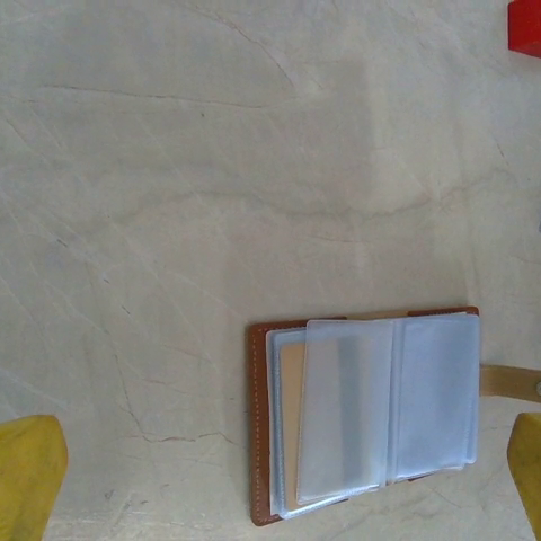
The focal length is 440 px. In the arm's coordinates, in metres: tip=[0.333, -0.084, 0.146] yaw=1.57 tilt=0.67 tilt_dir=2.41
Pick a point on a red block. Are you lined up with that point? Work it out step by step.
Red block: pixel (528, 34)
Going straight down, the gripper lands at: (156, 354)
Offset right in the picture: about 0.241 m
Offset up in the picture: about 0.201 m
Picture right, in the arm's axes = (cos(yaw), sin(yaw)) = (cos(1.57), sin(1.57)) = (0.001, 1.000)
Picture up, in the arm's axes = (-sin(yaw), cos(yaw)) = (-1.000, 0.001)
Move = offset right * picture right + offset up * picture up = 0.241 * (0.001, 1.000) + 0.201 * (-1.000, 0.001) = (-0.201, 0.241) m
Goal = tip + move = (0.333, -0.084) + (-0.201, 0.241) = (0.132, 0.157) m
Distance to move = sqrt((-0.201)^2 + 0.241^2) = 0.314 m
Lined up (within 0.02 m)? 0.314 >= 0.02, so no
